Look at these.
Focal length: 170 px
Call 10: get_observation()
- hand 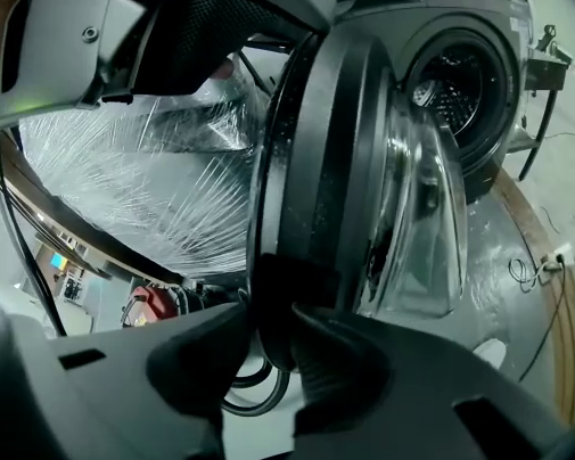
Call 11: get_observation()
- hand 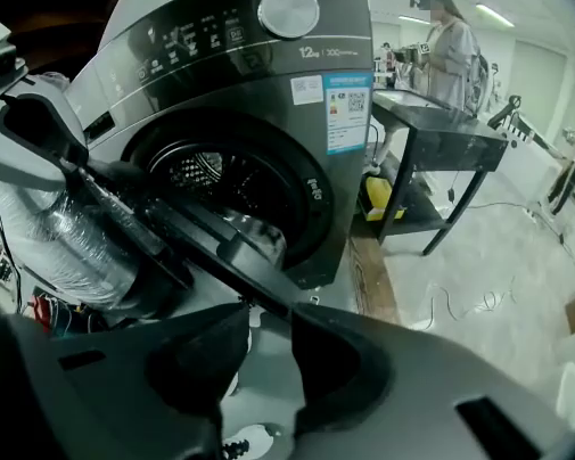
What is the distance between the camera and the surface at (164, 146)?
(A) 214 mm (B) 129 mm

A

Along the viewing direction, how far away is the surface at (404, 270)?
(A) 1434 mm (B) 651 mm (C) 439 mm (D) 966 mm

D

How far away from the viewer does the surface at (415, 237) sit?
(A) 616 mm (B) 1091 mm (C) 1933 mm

B

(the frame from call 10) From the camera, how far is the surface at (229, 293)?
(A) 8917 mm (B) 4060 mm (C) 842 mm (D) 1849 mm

C

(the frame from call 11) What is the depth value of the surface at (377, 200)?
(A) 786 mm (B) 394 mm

A

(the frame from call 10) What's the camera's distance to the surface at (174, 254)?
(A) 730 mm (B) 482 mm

B

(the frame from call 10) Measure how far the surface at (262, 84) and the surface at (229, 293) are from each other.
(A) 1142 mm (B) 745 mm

A

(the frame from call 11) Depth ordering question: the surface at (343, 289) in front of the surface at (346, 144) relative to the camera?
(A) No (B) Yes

A

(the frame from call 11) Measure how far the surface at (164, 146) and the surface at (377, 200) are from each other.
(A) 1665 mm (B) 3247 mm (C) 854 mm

C

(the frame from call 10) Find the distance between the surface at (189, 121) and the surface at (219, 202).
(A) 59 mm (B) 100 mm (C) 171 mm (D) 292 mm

C

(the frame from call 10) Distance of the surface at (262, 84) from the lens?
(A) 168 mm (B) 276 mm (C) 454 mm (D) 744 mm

D

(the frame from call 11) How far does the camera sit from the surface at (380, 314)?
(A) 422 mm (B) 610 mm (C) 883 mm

B

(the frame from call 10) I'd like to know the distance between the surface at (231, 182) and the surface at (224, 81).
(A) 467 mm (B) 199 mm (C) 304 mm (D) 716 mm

B

